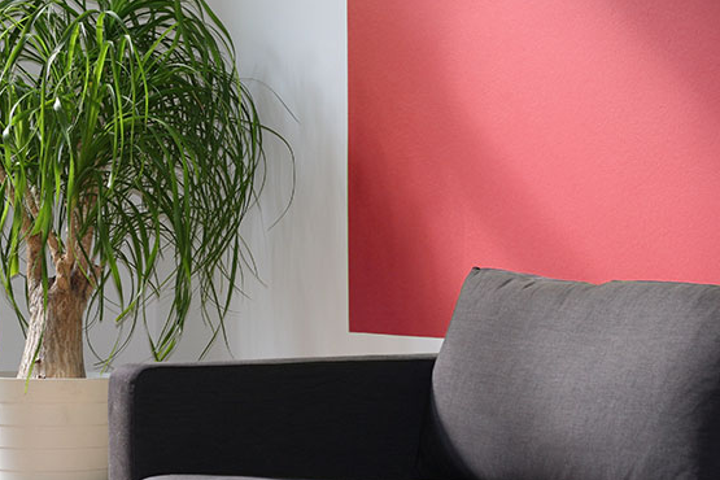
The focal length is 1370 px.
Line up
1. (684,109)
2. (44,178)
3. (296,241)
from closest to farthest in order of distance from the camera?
(684,109)
(44,178)
(296,241)

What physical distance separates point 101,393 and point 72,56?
2.76 feet

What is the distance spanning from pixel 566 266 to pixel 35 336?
1381 mm

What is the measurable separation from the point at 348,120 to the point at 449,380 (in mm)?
1124

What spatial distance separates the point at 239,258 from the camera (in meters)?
4.15

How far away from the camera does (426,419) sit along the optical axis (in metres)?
2.80

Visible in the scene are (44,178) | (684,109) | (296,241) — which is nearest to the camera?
(684,109)

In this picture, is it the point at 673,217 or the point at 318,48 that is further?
the point at 318,48

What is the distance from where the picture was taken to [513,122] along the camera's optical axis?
10.2 feet

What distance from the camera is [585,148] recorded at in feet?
9.62

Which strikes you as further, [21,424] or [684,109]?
[21,424]

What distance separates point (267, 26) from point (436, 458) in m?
1.74

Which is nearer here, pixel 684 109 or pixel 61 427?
pixel 684 109

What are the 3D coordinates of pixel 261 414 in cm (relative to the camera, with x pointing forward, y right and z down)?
(273, -20, 35)

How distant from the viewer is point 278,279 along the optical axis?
3.97 metres

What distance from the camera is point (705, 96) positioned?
2659 mm

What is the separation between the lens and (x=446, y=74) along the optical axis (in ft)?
10.9

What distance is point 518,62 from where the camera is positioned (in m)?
3.10

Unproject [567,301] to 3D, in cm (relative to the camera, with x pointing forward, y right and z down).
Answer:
(256, 39, 11)

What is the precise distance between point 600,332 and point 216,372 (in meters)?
0.76

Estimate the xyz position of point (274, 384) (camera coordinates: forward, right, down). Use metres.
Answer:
(2.74, -0.17, 0.29)

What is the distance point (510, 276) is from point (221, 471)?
2.27ft

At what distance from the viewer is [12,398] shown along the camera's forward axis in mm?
3372
